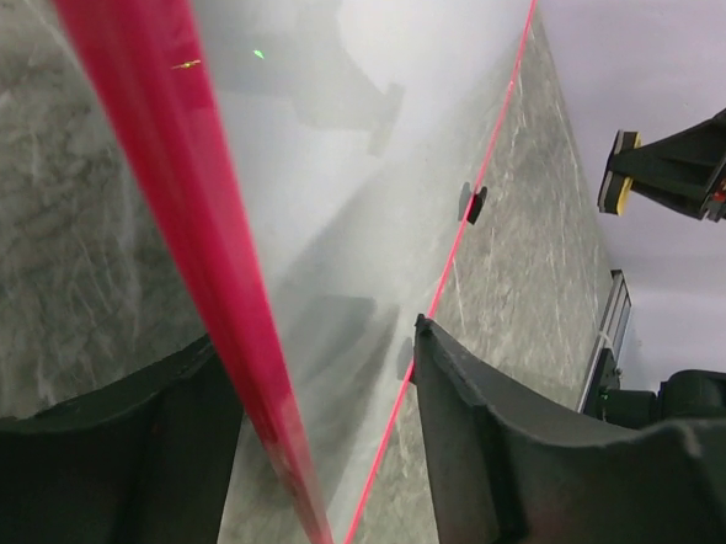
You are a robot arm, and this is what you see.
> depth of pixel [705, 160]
0.389 metres
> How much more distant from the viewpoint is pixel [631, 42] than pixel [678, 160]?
0.245 metres
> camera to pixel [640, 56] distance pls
0.649 metres
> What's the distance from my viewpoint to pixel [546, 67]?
0.638 metres
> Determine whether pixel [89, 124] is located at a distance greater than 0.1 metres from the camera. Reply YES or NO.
YES
